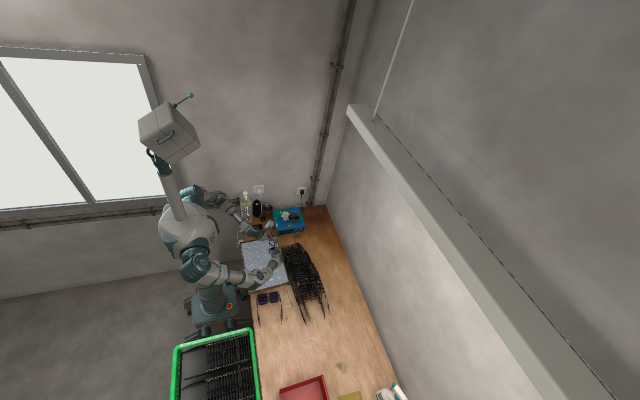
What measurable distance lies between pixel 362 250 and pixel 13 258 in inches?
97.76

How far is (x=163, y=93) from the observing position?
4.335 ft

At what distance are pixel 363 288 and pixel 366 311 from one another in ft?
0.49

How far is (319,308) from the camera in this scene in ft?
5.56

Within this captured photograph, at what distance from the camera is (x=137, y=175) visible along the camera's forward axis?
63.24 inches

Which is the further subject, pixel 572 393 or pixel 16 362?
pixel 16 362

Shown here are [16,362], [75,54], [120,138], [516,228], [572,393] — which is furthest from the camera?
[16,362]

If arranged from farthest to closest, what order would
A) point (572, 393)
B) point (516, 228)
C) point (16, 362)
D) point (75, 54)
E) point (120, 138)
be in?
point (16, 362) → point (120, 138) → point (75, 54) → point (516, 228) → point (572, 393)

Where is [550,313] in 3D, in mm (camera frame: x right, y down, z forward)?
(639, 315, 704)

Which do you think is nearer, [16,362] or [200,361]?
[200,361]

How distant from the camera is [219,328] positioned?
7.173 ft

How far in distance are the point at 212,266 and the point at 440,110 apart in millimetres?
1178

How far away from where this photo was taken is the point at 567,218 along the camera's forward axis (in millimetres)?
646

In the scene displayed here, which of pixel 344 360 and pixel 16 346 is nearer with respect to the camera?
pixel 344 360

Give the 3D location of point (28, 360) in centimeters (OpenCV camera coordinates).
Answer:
(-212.0, 116.7, 184.6)

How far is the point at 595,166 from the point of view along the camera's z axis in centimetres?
58.6

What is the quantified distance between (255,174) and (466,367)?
1625mm

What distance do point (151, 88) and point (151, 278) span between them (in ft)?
6.11

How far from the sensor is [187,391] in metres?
1.37

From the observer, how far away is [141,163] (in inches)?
61.23

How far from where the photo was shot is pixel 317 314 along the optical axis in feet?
5.46

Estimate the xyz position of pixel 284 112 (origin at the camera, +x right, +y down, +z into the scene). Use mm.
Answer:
(-223, -550, 1597)

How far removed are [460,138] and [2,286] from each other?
10.783 feet
